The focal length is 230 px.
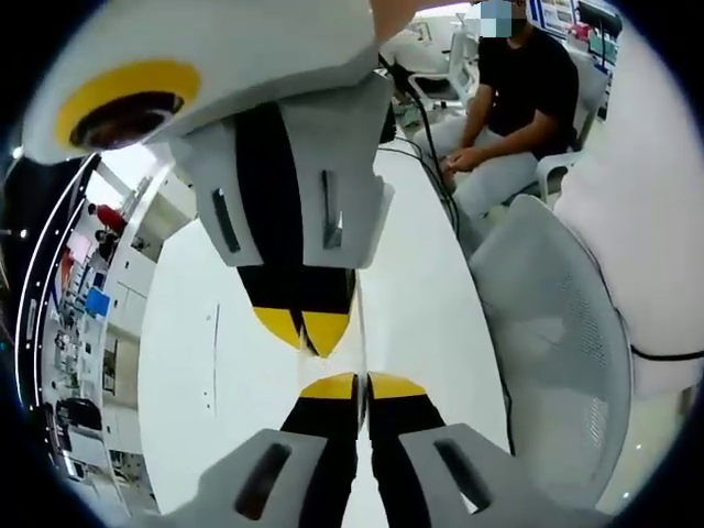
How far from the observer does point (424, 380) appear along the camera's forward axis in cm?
30.5

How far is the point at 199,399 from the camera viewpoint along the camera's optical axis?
409mm

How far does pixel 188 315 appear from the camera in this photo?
1.825ft

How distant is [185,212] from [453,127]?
9.786 feet

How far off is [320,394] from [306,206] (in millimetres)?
72

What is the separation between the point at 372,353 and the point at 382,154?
0.488 meters

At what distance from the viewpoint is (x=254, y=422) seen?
348 mm

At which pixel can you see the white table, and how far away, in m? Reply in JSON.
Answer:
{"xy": [220, 363], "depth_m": 0.438}

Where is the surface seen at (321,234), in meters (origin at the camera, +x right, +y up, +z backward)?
(-0.012, 0.010, -0.076)

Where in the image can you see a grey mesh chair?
[550, 330]

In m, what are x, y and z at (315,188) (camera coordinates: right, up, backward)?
(-0.013, 0.022, -0.066)

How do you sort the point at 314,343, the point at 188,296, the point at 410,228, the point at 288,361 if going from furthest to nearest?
the point at 188,296 → the point at 410,228 → the point at 288,361 → the point at 314,343

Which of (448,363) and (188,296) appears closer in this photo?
(448,363)

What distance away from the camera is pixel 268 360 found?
40.4 centimetres

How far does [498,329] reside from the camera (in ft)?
1.023

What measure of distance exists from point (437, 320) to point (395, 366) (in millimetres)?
96

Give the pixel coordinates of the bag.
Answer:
(356, 314)

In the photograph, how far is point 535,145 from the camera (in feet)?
1.732

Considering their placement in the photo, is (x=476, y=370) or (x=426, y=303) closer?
(x=476, y=370)

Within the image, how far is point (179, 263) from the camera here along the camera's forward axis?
0.715 m

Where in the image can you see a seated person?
[528, 88]
